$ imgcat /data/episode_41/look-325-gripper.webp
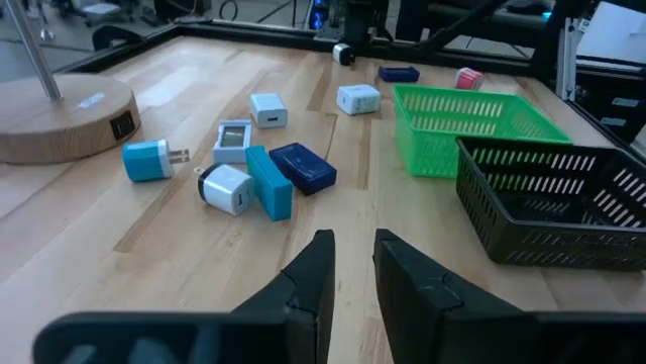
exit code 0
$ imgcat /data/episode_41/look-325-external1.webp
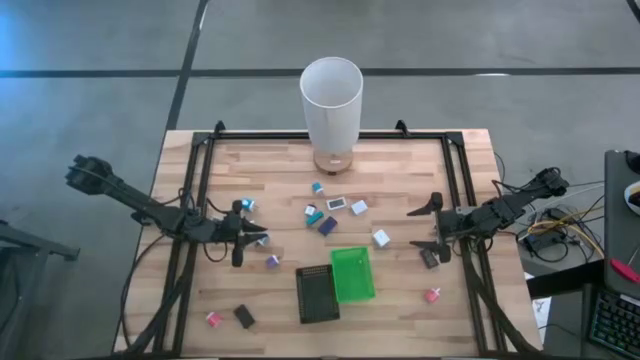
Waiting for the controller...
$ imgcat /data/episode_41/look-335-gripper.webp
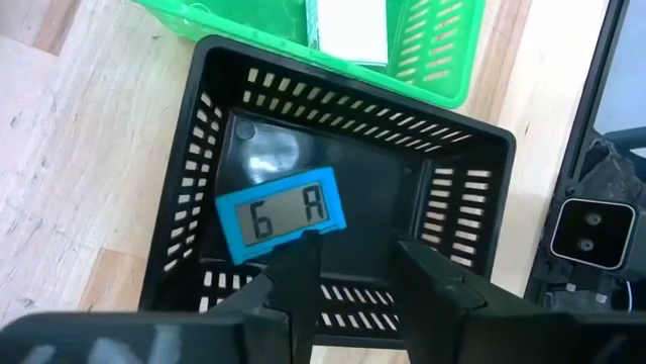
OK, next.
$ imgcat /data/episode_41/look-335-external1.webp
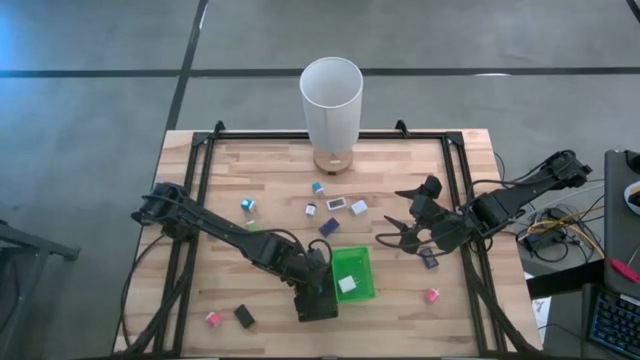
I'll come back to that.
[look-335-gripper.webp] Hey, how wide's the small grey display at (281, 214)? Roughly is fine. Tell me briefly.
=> Approximately 21 mm.
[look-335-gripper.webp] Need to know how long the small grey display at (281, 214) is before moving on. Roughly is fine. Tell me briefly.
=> Somewhere around 45 mm.
